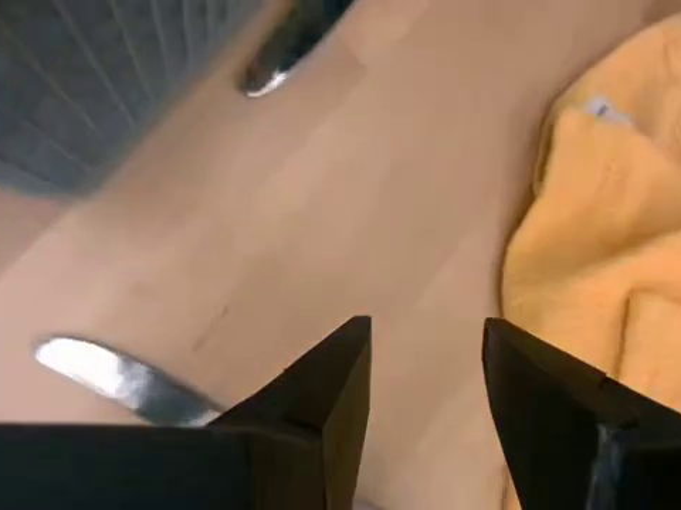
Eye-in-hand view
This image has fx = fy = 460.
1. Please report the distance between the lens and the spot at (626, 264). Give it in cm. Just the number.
22.8
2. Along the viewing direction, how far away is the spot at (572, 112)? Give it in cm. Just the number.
23.8
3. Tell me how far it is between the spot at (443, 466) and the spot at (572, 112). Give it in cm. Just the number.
19.9
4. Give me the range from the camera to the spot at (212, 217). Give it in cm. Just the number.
20.8
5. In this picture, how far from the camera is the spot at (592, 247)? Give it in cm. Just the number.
23.9
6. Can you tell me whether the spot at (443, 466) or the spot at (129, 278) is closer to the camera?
spot at (129, 278)
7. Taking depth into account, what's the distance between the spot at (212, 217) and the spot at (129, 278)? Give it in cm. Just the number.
4.2
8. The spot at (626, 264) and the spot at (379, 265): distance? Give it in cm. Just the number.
12.9
